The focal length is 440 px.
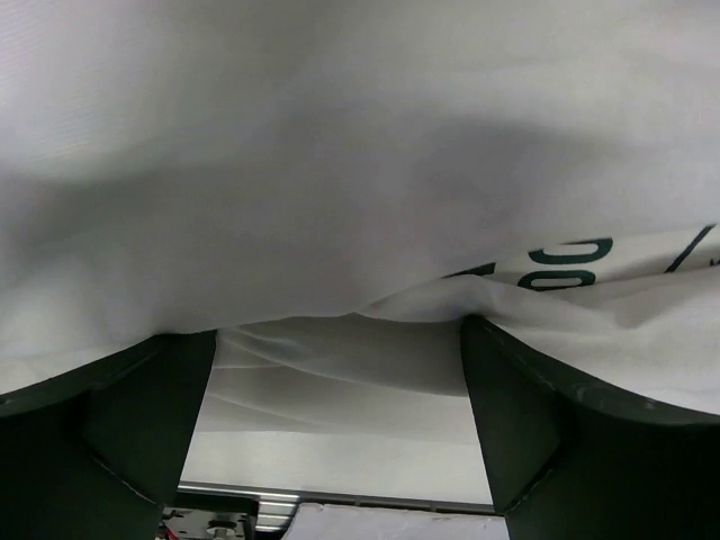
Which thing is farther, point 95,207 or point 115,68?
point 95,207

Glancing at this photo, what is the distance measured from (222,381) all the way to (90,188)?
0.307 feet

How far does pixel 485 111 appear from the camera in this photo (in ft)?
0.309

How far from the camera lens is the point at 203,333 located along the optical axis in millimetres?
139

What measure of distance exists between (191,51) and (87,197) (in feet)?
0.157

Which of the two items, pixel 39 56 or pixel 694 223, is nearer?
pixel 39 56

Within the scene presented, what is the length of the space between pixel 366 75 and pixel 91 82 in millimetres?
56

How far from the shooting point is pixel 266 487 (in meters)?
0.267

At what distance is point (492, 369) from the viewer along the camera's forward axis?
11.5 centimetres

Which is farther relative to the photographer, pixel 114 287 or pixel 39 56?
pixel 114 287

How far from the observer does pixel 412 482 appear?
0.260 m

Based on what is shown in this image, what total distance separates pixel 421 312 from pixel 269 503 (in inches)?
8.66

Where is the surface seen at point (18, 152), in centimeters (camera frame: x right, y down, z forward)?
(-7.7, -2.8, 10.0)

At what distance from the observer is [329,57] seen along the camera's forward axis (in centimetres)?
8.6

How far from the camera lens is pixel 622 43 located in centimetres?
8.4

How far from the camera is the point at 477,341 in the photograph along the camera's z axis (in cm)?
12.9

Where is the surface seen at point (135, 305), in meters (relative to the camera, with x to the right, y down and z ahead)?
(-0.064, 0.009, 0.130)
